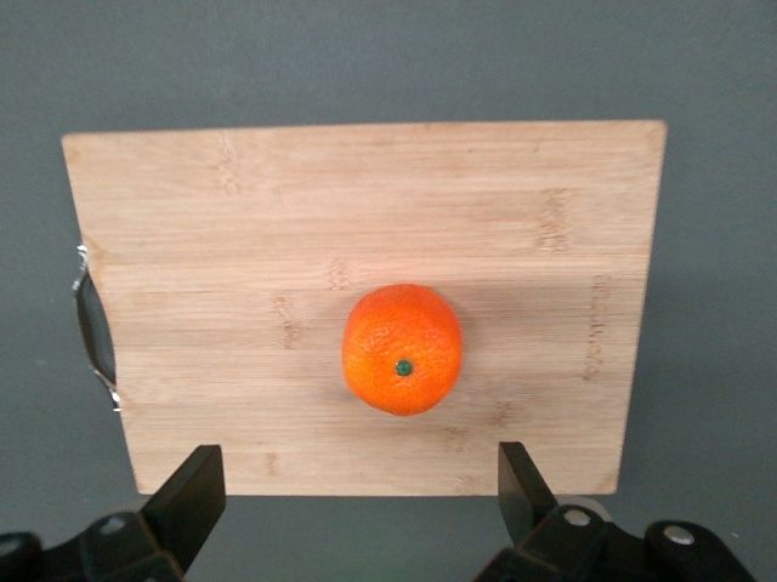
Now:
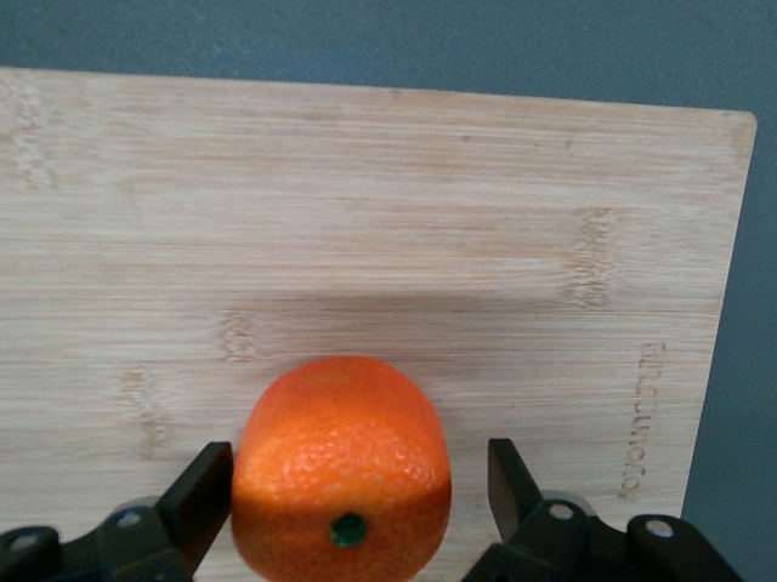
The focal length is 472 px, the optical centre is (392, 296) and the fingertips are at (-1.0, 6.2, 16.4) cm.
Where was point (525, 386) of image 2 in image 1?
[515, 303]
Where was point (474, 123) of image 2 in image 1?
[475, 140]
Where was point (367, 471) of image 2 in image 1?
[413, 336]
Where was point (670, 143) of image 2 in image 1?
[604, 145]
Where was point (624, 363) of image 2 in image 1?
[582, 288]
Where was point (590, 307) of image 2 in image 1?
[556, 252]
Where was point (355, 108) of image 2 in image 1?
[403, 137]
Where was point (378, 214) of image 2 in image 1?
[418, 198]
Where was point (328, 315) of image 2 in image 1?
[391, 261]
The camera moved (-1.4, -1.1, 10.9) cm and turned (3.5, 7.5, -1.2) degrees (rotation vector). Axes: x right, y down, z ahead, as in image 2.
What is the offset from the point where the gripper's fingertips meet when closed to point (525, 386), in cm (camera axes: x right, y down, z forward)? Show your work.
Match in image 1: (515, 303)
Lens distortion: small
With the camera's turn undone = (515, 303) rotated by (-3.5, -7.5, 1.2) degrees = (451, 333)
Shift in x = 451 - 525 = -74 px
Pixels from centre = 451 - 392 = 59 px
Depth = (focal length * move right - pixels from centre * move ahead) / shift = (472 * (-1.4) - 59 * 10.9) / (-74) = (-660.8 - 643.1) / (-74) = -1303.9 / (-74) = 17.6 cm
Right of the camera = (x - centre x) * depth / focal length = (525 - 392) * 17.6 / 472 = 5.0 cm
Down from the camera = (y - centre y) * depth / focal length = (386 - 296) * 17.6 / 472 = 3.4 cm
From the fingertips = (right, down, depth) - fingertips = (5.0, 3.4, 17.6) - (-1.0, 6.2, 16.4) = (6.0, -2.8, 1.2) cm
If I closed now, would that point be between the fingertips? no
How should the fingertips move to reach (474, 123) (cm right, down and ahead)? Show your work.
Match in image 1: (475, 140)
Lens distortion: small
With the camera's turn undone = (475, 140) rotated by (-3.5, -7.5, 1.2) degrees = (414, 174)
Shift in x = 414 - 474 = -60 px
Pixels from centre = 414 - 392 = 22 px
Depth = (focal length * move right - pixels from centre * move ahead) / shift = (472 * (-1.4) - 22 * 10.9) / (-60) = (-660.8 - 239.8) / (-60) = -900.6 / (-60) = 15.0 cm
Right of the camera = (x - centre x) * depth / focal length = (474 - 392) * 15.0 / 472 = 2.6 cm
Down from the camera = (y - centre y) * depth / focal length = (123 - 296) * 15.0 / 472 = -5.5 cm
From the fingertips = (right, down, depth) - fingertips = (2.6, -5.5, 15.0) - (-1.0, 6.2, 16.4) = (3.6, -11.7, -1.4) cm
If I closed now, would that point be between the fingertips? no
